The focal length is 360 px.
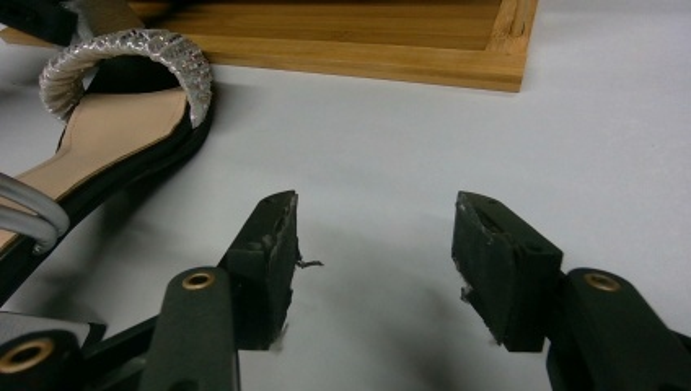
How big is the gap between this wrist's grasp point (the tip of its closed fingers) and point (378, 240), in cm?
2.6

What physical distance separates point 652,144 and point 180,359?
17.9 cm

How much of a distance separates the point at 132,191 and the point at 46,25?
136 millimetres

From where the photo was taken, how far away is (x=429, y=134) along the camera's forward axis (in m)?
0.17

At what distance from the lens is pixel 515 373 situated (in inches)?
3.97

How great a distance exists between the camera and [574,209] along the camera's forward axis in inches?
5.11

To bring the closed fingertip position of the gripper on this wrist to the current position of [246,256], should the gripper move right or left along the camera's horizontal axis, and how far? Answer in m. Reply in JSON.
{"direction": "left", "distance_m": 0.028}

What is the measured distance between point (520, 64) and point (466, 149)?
0.06m

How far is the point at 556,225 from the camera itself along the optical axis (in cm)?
12.7

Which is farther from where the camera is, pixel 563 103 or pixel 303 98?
pixel 303 98

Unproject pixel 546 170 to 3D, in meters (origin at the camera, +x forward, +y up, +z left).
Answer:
(0.143, 0.010, -0.082)

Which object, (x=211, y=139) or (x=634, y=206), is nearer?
(x=634, y=206)

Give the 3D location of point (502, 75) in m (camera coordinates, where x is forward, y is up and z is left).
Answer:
(0.171, 0.058, -0.076)

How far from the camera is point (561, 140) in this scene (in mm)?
150

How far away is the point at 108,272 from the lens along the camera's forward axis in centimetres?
14.8

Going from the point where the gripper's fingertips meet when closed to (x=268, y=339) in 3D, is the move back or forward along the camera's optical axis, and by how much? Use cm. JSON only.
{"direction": "back", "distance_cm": 3.9}

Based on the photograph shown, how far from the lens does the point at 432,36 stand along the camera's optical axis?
0.689 ft

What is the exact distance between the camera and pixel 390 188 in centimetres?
15.1

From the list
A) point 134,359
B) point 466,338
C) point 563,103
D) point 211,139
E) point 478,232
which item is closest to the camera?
point 134,359

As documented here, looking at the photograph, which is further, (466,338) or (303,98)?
(303,98)

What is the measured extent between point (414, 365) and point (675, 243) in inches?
3.75

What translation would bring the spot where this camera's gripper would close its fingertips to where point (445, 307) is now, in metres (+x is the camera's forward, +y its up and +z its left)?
(0.004, -0.030, -0.024)

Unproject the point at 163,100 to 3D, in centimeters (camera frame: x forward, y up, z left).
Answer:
(19.5, 5.2, 10.0)

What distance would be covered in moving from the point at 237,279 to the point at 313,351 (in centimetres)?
5.7

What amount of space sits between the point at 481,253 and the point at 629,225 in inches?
3.10

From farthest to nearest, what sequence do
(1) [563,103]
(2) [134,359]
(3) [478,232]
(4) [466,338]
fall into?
(1) [563,103]
(4) [466,338]
(3) [478,232]
(2) [134,359]

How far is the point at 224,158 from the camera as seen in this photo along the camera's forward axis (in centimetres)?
18.1
